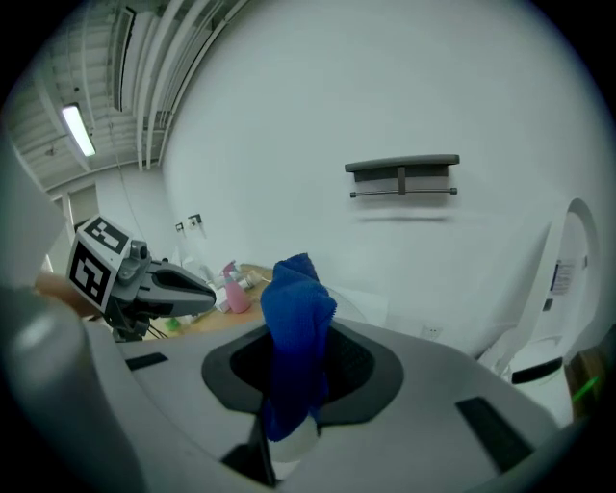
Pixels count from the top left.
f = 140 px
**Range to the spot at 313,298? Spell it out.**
Three inches

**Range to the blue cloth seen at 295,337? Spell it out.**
Three inches

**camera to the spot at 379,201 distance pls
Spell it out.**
Seventeen inches

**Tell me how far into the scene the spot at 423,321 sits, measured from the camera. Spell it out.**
Eighteen inches

